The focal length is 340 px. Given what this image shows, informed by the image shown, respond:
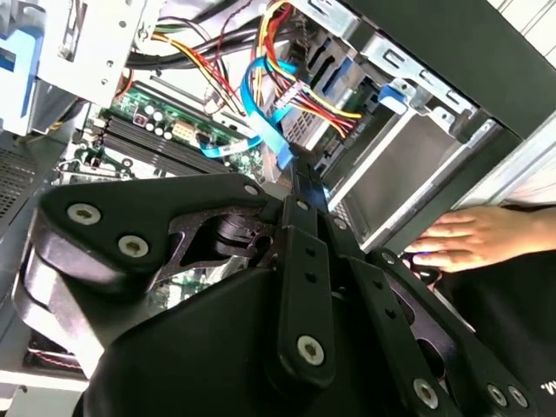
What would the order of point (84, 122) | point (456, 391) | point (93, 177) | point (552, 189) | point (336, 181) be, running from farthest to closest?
point (552, 189) > point (93, 177) > point (84, 122) > point (336, 181) > point (456, 391)

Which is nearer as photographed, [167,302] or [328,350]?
[328,350]

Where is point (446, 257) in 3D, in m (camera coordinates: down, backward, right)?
(0.069, -0.463, 0.231)

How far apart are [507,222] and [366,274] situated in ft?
1.553

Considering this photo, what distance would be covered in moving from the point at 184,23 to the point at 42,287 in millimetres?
262

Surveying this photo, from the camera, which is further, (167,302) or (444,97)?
(167,302)

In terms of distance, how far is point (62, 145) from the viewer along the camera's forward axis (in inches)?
13.66

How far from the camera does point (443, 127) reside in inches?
8.59

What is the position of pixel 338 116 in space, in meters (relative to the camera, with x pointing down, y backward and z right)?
(-0.053, -0.201, 0.036)

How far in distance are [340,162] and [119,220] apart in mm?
173

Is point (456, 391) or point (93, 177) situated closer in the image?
point (456, 391)

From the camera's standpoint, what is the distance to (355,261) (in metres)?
0.102

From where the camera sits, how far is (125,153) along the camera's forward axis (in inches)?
13.67

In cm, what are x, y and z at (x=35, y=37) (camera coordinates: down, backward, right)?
(-7.4, -14.8, -10.5)

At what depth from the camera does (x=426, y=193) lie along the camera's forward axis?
234 millimetres

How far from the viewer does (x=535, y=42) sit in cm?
34.9

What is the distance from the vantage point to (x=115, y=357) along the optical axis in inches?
2.16

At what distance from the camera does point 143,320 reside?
0.071 metres

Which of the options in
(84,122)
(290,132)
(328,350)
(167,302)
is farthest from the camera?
(167,302)

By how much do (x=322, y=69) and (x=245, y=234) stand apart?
18.6cm

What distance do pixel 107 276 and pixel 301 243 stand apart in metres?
0.049

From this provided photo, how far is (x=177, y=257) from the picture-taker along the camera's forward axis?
0.098 m
